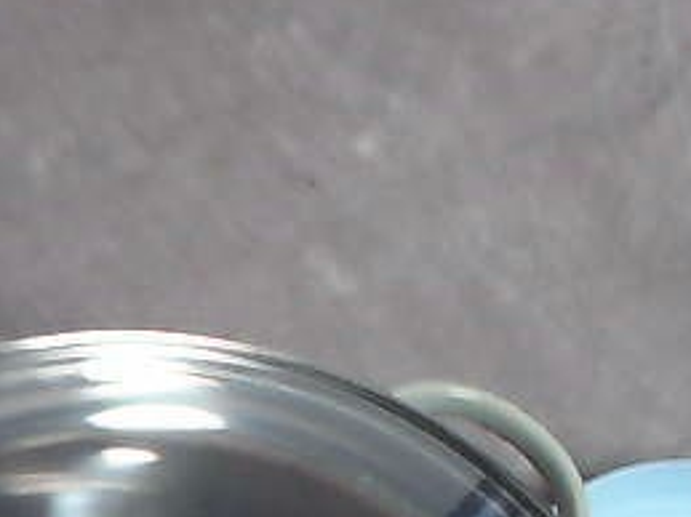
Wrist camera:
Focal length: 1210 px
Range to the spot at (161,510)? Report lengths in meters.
0.307
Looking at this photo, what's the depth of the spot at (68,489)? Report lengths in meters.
0.297
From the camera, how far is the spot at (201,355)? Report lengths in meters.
0.310
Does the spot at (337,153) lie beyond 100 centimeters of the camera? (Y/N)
N
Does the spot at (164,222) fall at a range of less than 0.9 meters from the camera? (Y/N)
Y
